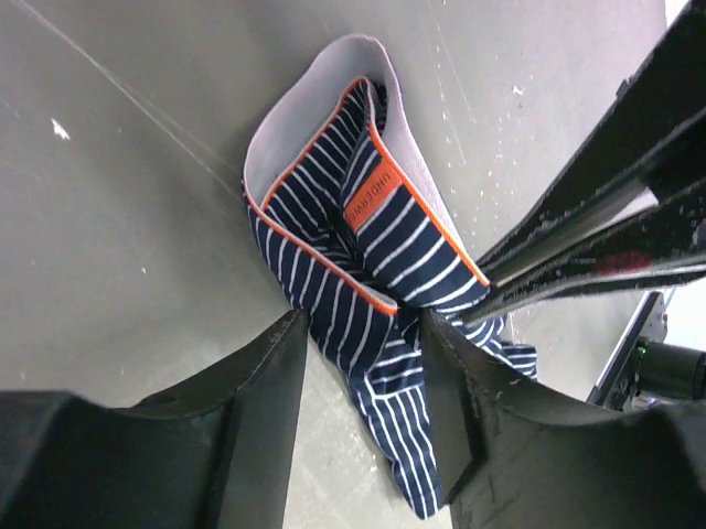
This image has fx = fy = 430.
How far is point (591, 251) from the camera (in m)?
0.113
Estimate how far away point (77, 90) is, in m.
0.137
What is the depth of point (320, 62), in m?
0.191
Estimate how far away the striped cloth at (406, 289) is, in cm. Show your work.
Physical size: about 5.8 cm
Edge pixels: (314, 341), (466, 256)
Apparent size = sqrt((466 - 314)^2 + (341 - 256)^2) = 174 px
Distance from the camera = focal length * physical size / apparent size = 430 * 5.8 / 174 = 14.3 cm
